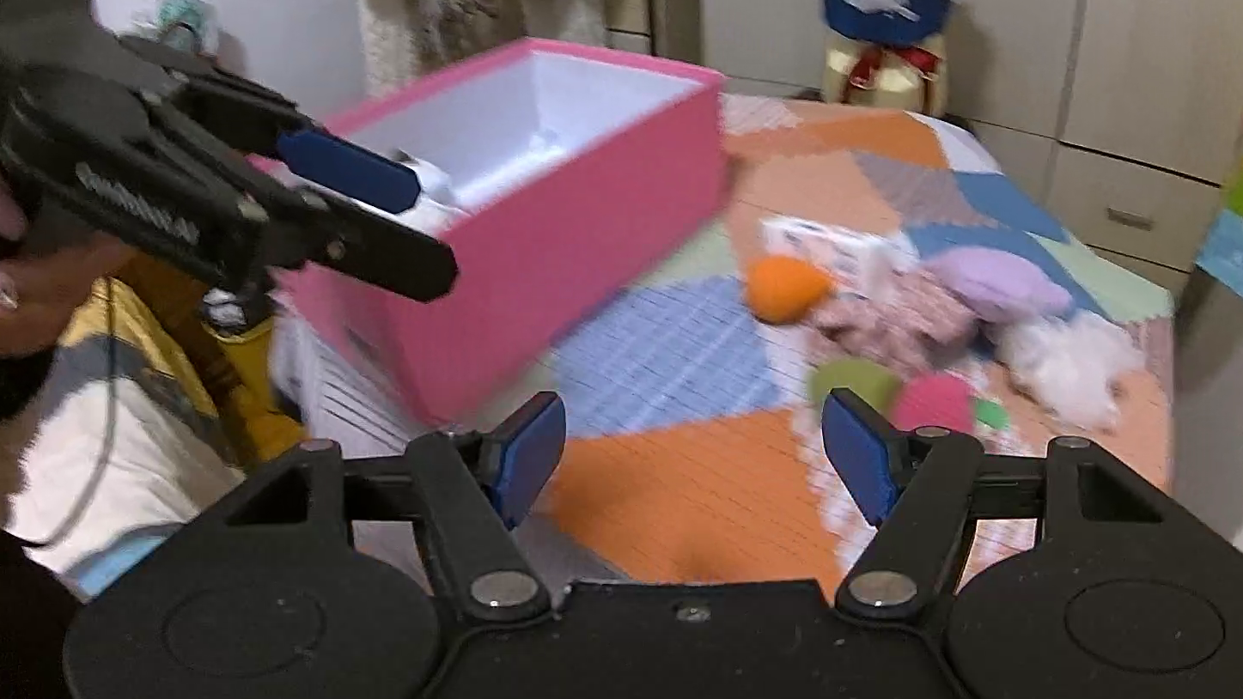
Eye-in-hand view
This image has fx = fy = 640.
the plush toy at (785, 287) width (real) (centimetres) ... 5
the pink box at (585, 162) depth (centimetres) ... 35
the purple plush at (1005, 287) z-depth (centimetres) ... 31
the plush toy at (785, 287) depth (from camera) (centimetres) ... 38
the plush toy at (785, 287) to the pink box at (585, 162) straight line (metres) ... 0.14
